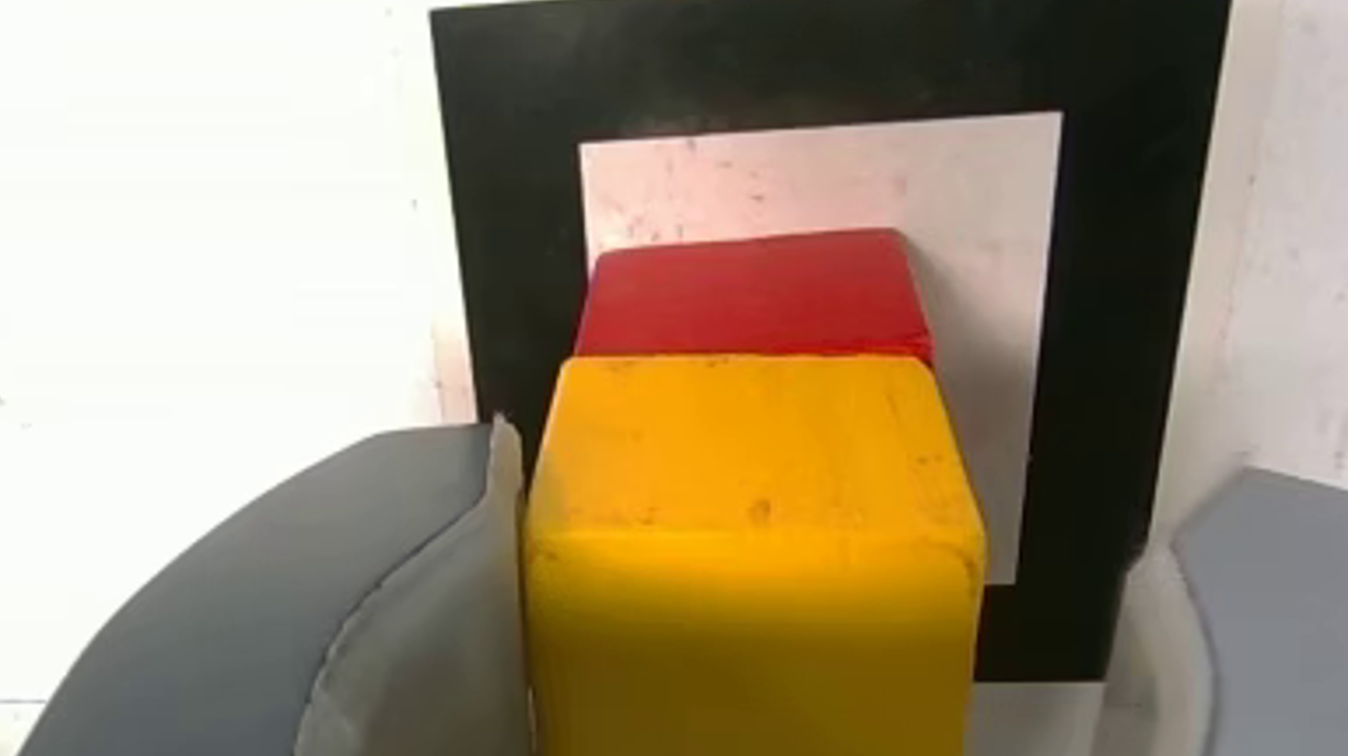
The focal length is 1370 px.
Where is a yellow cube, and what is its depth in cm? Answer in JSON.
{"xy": [751, 537], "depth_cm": 11.6}
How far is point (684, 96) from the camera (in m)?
0.18
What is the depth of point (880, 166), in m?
0.18
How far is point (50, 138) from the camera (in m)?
0.19
